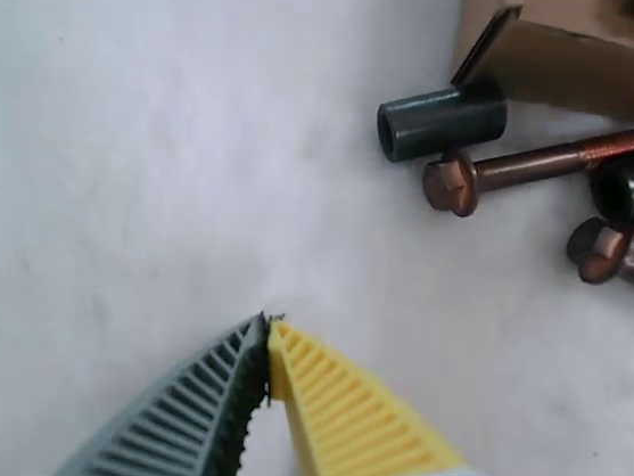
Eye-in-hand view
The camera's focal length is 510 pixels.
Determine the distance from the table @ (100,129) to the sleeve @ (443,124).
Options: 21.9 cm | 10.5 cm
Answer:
10.5 cm
